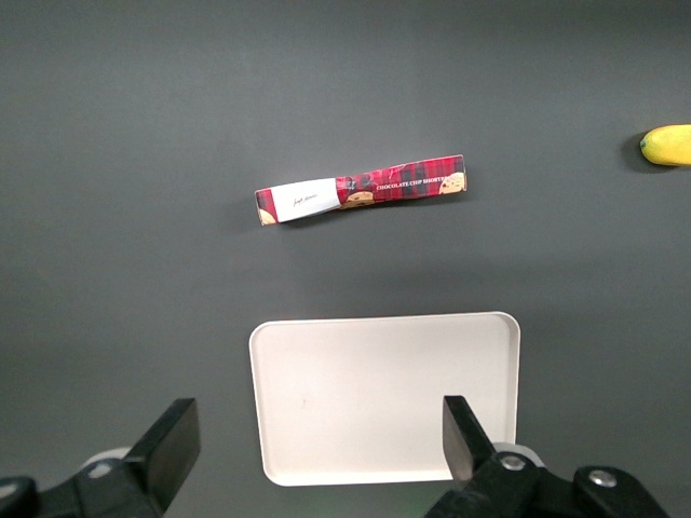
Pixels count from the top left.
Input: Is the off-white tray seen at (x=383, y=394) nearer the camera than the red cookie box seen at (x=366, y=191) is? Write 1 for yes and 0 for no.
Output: 0
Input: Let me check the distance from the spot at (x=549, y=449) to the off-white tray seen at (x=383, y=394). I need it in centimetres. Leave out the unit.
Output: 26.6
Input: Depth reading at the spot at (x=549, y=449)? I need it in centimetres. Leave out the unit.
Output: 62.6
